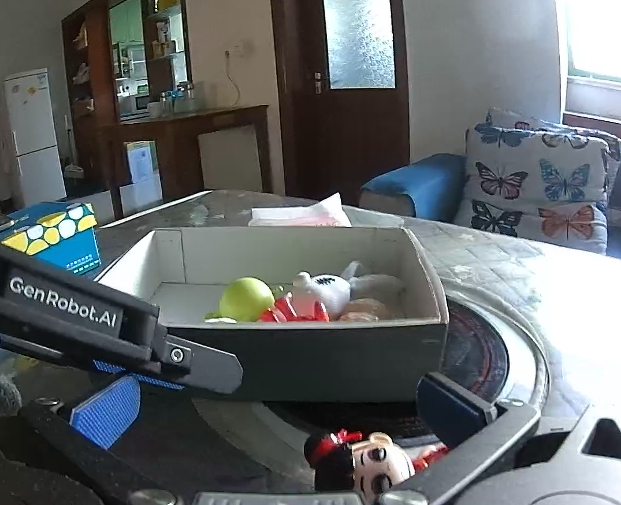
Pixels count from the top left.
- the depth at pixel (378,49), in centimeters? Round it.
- Around 237 cm.
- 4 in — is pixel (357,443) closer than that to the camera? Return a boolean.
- false
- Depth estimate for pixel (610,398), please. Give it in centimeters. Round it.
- The camera is 27 cm from pixel (610,398).
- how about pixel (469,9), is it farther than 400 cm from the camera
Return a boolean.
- false
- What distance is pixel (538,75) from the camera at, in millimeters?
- About 1632 mm.
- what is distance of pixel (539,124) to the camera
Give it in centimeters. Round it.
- Estimated at 154 cm.
